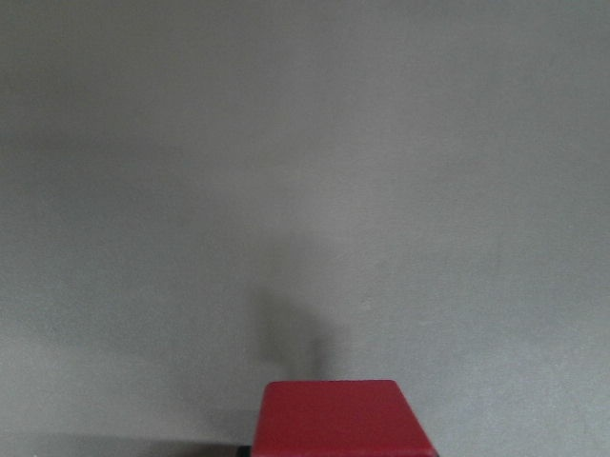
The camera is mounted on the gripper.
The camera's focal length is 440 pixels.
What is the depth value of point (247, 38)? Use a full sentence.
The distance from the camera to point (247, 38) is 17.9 centimetres.

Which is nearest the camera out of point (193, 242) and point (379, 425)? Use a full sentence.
Between point (379, 425) and point (193, 242), the nearer to the camera turns out to be point (379, 425).

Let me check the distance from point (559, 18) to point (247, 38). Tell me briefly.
Straight-line distance, point (559, 18) to point (247, 38): 13.5 centimetres.

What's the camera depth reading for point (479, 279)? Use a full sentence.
The camera sees point (479, 279) at a depth of 19.5 centimetres.

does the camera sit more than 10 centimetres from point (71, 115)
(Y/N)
Y

